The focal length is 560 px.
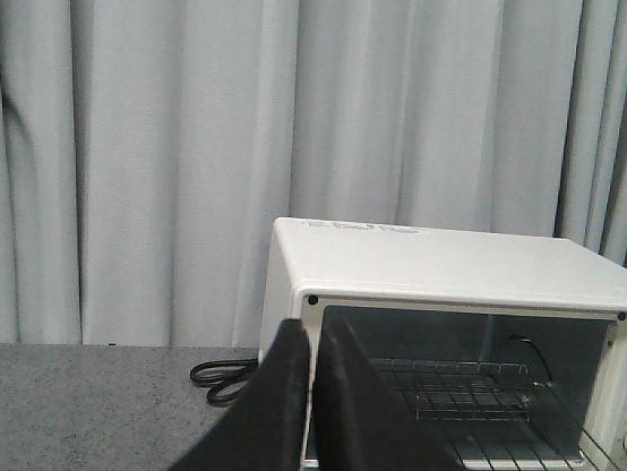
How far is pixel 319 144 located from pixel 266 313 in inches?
9.46

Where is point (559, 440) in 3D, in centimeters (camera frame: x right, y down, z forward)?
(23.4, 19.4, 54.7)

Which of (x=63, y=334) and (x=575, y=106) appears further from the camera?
(x=575, y=106)

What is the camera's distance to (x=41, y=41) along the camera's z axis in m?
0.604

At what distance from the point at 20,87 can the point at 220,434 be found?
26.04 inches

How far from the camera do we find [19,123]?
63.8 centimetres

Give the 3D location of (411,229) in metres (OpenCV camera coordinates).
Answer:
(0.109, -0.007, 0.622)

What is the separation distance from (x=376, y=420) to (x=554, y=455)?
52.8cm

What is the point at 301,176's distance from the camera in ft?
2.379

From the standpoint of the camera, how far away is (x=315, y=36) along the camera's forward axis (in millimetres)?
678

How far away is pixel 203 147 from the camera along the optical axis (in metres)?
0.676

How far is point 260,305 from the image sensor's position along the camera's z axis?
726mm

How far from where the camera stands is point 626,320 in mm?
481

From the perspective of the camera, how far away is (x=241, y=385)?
645 mm

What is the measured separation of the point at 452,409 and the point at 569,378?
12.3 cm

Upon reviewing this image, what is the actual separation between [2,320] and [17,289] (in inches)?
1.58

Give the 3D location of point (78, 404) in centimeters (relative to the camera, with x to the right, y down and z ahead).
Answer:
(-24.0, 17.2, 58.9)

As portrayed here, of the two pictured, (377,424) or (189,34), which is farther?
(189,34)

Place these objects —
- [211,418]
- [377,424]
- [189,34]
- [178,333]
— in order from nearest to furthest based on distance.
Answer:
[377,424] → [211,418] → [189,34] → [178,333]

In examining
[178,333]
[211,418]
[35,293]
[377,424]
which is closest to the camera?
[377,424]

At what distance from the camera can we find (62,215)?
0.653 metres

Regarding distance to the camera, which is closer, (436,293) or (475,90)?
(436,293)

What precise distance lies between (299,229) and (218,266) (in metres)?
0.189
